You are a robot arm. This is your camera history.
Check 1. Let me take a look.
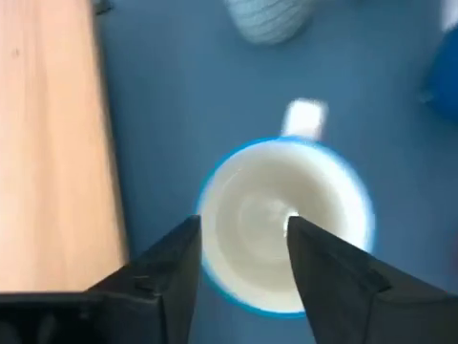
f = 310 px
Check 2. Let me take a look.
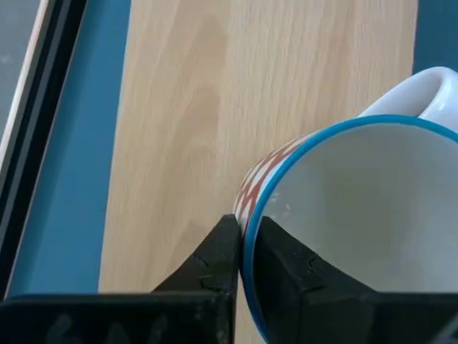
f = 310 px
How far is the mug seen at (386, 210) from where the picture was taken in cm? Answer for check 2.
12.6 cm

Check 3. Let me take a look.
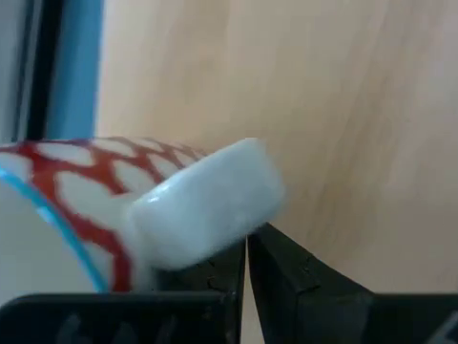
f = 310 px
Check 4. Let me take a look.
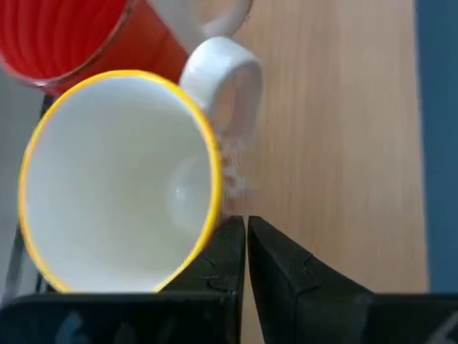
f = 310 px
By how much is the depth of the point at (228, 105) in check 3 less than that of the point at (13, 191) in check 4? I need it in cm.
126.6 cm

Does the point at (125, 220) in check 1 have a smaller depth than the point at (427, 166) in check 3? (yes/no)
no

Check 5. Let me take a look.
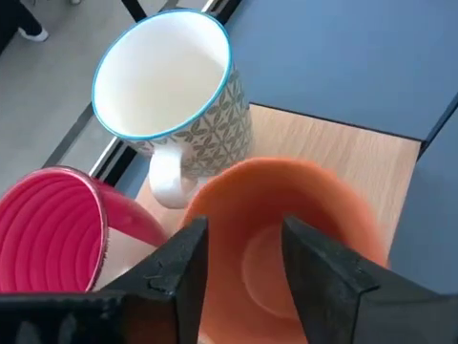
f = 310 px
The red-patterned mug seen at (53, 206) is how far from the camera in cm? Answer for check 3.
5.9 cm

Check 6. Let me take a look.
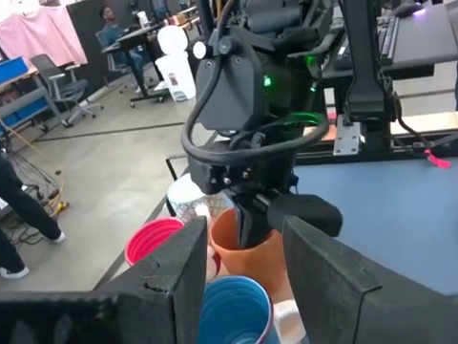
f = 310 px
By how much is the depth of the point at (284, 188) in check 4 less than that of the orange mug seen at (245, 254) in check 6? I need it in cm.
15.5 cm

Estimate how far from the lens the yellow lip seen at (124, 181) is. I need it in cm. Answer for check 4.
13.2 cm

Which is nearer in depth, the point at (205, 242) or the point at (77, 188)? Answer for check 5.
the point at (205, 242)

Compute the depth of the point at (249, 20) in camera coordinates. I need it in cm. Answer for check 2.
21.1 cm

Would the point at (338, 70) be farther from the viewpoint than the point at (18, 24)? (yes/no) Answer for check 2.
no

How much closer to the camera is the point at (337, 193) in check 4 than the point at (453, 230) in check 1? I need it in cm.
5.1 cm

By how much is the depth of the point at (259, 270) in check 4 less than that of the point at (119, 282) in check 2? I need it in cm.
12.8 cm

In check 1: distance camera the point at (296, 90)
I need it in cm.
26.1 cm

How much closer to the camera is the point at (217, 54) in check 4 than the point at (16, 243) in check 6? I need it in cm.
228.3 cm

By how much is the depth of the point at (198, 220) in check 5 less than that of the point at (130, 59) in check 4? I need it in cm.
3.0 cm

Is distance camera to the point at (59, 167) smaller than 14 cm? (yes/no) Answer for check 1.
no

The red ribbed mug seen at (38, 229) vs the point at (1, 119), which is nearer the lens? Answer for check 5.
the red ribbed mug seen at (38, 229)

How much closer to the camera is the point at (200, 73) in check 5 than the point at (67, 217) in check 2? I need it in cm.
9.8 cm

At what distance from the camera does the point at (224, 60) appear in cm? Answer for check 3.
14.7 cm

